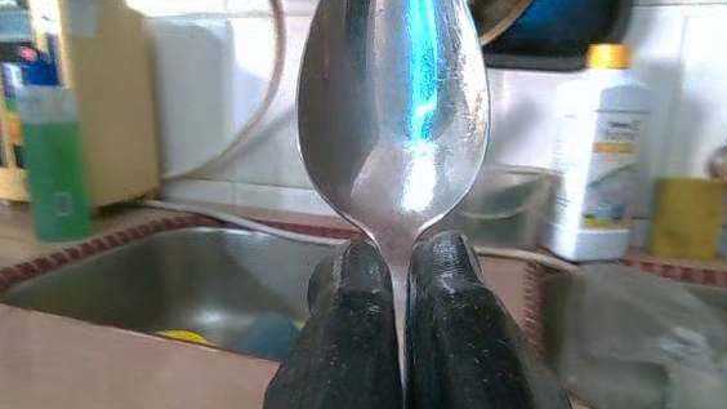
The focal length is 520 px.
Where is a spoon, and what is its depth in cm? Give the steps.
Position in the image: (392, 109)
Opposite edges: (303, 158), (482, 158)
Apparent span = 482 - 303 = 179 px
Physical span ~ 4.0 cm
Depth = focal length * physical span / apparent span = 520 * 4.0 / 179 = 11.6 cm
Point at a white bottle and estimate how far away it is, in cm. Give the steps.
Position in the image: (603, 106)
Opposite edges: (587, 259), (610, 44)
Apparent span = sqrt((610 - 587)**2 + (259 - 44)**2) = 216 px
Physical span ~ 22.4 cm
Depth = focal length * physical span / apparent span = 520 * 22.4 / 216 = 53.9 cm
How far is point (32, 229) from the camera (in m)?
0.651
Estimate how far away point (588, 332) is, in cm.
52.9
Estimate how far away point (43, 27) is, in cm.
61.7
